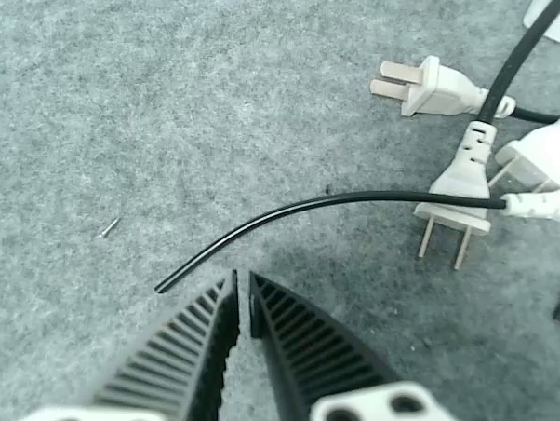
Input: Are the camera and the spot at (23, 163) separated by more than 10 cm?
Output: yes
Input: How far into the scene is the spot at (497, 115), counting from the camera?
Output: about 16.0 cm
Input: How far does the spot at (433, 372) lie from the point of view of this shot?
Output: about 14.0 cm
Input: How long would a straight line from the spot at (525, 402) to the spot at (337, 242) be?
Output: about 8.0 cm
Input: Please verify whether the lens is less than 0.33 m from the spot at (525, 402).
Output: yes
